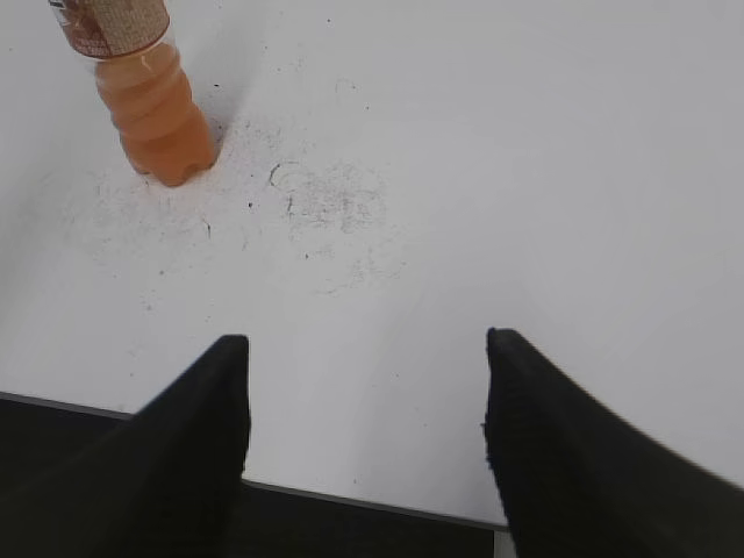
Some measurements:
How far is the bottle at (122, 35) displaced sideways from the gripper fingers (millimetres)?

125 millimetres left

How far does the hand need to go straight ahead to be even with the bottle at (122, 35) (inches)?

~8.9 inches

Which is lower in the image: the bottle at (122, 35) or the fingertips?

the fingertips

